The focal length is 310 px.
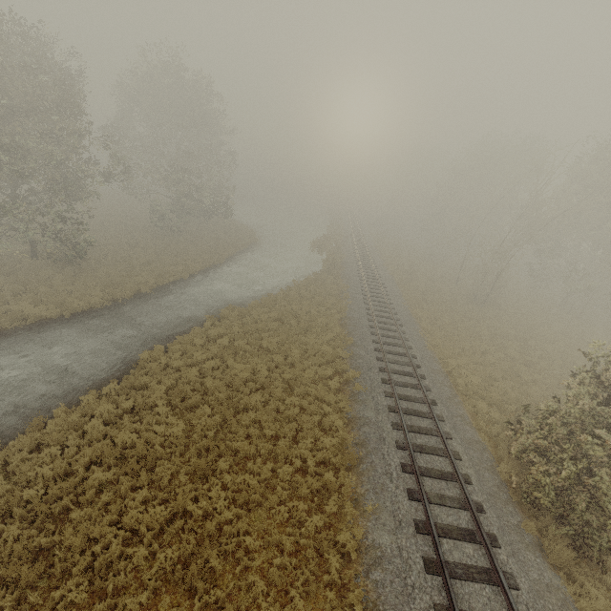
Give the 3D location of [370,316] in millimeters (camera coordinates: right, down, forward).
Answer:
(4806, 807, 22453)

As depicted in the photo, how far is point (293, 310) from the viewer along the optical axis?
877 inches

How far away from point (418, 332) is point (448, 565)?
14836mm

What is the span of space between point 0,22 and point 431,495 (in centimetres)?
3182

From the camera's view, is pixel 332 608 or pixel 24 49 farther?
pixel 24 49

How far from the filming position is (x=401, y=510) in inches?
377

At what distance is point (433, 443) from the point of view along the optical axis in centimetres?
1225

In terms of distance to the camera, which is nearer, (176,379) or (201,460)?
(201,460)

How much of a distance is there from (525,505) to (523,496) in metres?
0.60

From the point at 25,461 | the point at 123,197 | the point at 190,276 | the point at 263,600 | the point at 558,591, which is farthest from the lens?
the point at 123,197

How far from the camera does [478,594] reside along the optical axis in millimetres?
7852

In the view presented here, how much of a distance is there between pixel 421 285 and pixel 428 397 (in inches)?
799

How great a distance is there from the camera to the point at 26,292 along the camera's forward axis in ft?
61.4

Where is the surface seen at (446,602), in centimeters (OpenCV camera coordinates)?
(350, 738, 759)

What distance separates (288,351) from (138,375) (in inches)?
287

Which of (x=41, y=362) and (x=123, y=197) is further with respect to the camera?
(x=123, y=197)

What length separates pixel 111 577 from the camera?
7.47 m

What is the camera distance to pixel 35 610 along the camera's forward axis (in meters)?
6.89

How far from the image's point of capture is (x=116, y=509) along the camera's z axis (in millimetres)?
8742

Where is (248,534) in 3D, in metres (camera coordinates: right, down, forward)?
(-1.66, 6.68, 8.93)

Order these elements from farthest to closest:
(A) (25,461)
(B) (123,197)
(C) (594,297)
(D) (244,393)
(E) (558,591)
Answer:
(B) (123,197), (C) (594,297), (D) (244,393), (A) (25,461), (E) (558,591)

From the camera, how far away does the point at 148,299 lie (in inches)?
834
